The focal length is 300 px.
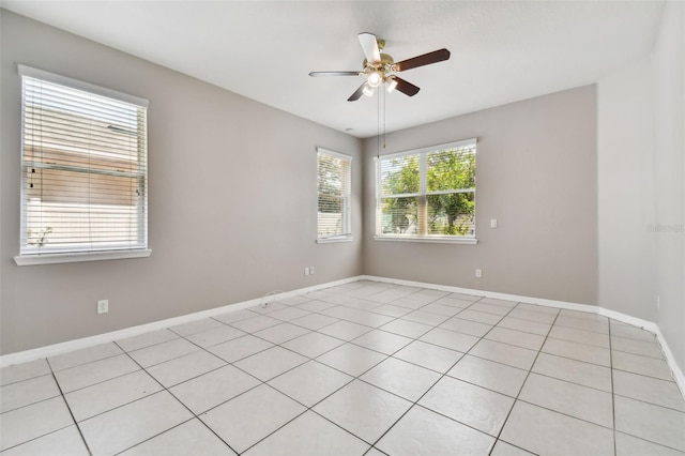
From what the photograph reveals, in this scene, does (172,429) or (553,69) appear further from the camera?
(553,69)

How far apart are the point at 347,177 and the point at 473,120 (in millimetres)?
2302

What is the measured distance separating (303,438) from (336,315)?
2103 mm

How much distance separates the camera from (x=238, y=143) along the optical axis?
387 cm

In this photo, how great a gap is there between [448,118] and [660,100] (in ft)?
8.08

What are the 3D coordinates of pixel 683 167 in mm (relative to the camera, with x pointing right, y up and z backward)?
(2342, 415, -2049)

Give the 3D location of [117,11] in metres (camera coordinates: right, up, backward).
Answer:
(-1.78, 1.71, -2.36)

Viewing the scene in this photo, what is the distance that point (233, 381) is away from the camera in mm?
2115

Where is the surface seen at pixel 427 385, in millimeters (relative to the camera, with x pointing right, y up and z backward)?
(586, -1088, -2055)

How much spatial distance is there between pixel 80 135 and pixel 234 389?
8.61 feet

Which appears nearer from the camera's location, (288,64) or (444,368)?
(444,368)

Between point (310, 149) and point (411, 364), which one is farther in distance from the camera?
point (310, 149)

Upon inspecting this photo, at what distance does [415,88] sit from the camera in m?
2.92

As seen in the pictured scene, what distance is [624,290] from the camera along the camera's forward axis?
11.0 feet

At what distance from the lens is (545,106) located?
3.94 m

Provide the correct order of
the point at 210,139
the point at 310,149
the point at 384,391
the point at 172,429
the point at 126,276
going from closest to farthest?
the point at 172,429
the point at 384,391
the point at 126,276
the point at 210,139
the point at 310,149

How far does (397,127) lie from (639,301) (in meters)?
3.98

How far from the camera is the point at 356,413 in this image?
1761 millimetres

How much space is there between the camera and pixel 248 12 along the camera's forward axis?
2.38 metres

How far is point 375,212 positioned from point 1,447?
5.08 m

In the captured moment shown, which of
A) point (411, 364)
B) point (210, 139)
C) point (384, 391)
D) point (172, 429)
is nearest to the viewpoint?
point (172, 429)

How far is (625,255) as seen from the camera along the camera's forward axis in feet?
10.9

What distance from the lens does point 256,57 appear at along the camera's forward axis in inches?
118
